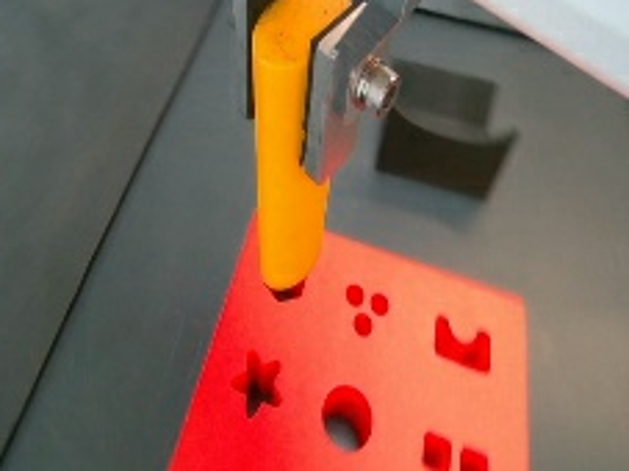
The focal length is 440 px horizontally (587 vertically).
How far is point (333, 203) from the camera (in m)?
0.452
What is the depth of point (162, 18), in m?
0.526
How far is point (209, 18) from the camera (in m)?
0.599
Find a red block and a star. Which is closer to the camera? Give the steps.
Red block: at (375, 414), depth ≈ 30.4 cm
Star: at (259, 386), depth ≈ 34.4 cm
Depths: 30.4 < 34.4
Answer: red block
